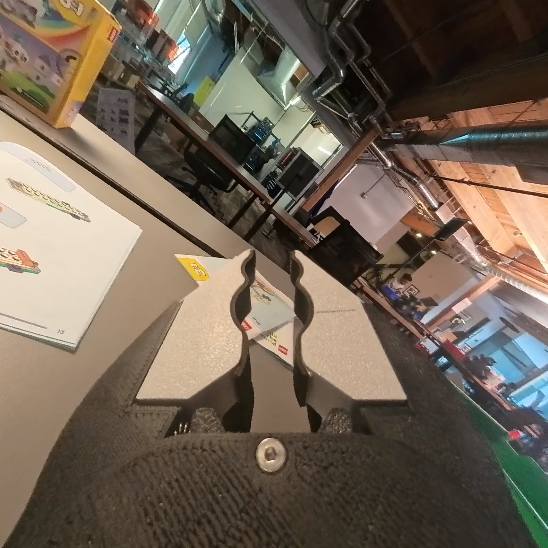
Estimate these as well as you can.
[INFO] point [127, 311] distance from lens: 19 cm
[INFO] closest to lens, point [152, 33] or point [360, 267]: point [360, 267]
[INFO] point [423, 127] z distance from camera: 431 cm
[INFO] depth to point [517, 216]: 437 cm
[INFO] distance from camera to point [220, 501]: 4 cm
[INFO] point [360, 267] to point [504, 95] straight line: 233 cm
